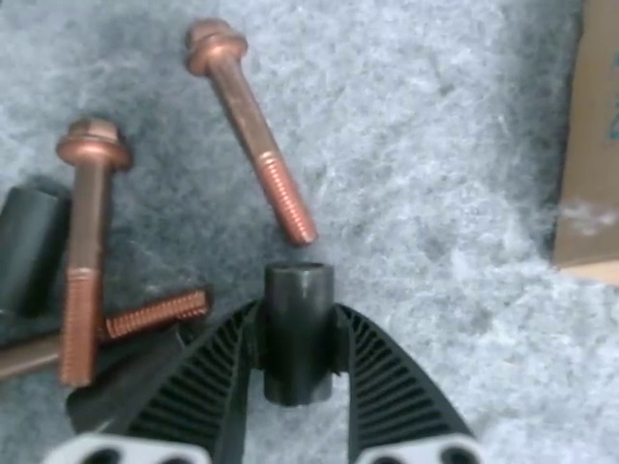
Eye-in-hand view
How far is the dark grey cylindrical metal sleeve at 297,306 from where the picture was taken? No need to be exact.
11 cm.
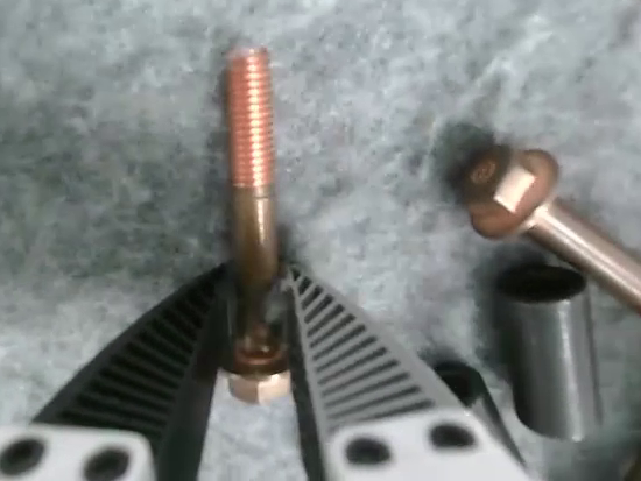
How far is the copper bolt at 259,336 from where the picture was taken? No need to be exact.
12 cm.
